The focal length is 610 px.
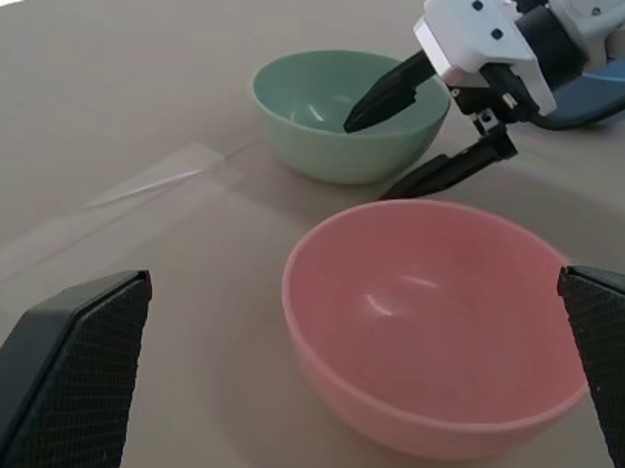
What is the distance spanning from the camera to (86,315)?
0.077 m

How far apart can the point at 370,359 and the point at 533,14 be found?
0.213 meters

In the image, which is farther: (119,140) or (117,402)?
(119,140)

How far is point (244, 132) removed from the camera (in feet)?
1.520

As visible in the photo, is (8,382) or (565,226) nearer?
(8,382)

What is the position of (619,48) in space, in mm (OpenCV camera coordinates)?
(168, -102, 332)

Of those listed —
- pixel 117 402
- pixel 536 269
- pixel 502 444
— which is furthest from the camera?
pixel 536 269

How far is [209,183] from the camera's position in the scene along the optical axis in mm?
411

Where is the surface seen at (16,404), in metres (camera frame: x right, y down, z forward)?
(-0.030, 0.018, 0.061)

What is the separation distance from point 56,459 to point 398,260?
0.258 meters

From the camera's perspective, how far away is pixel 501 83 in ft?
1.011

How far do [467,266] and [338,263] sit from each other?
6.4 cm

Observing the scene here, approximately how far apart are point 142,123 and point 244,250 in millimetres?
174

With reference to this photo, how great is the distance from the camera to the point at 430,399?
266mm

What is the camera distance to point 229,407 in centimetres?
27.1

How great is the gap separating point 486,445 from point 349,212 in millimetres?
130

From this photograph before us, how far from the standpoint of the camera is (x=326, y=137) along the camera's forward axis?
0.363 m

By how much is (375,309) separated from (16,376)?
0.257 meters

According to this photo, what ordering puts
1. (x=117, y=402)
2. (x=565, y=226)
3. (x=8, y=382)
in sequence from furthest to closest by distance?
(x=565, y=226)
(x=117, y=402)
(x=8, y=382)

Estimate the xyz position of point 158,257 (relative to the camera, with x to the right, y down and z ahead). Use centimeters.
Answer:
(-9.0, 1.4, 35.2)

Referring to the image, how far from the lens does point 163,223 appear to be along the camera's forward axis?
377mm

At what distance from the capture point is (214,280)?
0.338 metres

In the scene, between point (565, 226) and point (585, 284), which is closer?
point (585, 284)
